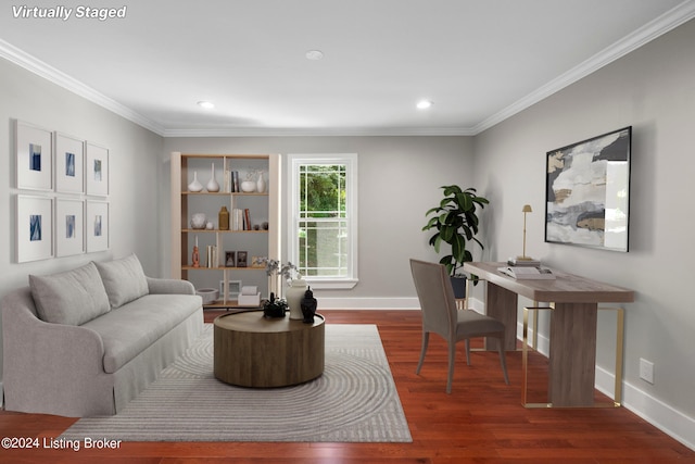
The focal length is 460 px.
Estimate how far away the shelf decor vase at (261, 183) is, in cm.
600.4
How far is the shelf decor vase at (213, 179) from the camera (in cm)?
594.3
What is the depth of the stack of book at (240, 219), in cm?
601.2
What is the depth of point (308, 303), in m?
3.66
